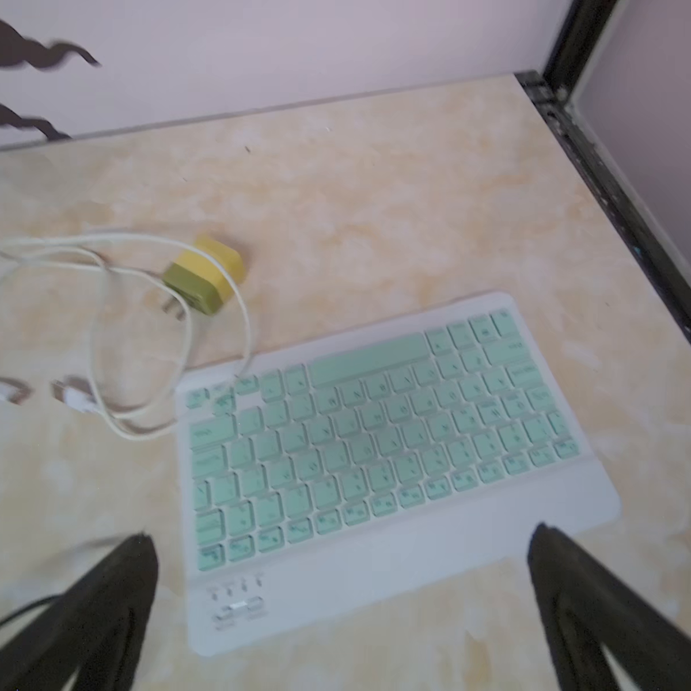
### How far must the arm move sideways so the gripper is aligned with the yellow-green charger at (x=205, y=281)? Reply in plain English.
It comes to 10.0 cm to the left.

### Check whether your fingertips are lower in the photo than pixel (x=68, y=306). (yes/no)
Yes.

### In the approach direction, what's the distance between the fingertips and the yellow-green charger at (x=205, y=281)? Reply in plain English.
Still 20.4 cm.

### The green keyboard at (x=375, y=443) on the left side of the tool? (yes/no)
no

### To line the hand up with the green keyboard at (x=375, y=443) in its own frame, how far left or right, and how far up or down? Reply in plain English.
Shift 2.1 cm to the right and 8.3 cm down.

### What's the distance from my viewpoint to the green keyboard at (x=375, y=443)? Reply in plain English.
25.0 cm.

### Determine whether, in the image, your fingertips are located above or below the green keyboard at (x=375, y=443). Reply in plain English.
In the image, the fingertips are below the green keyboard at (x=375, y=443).

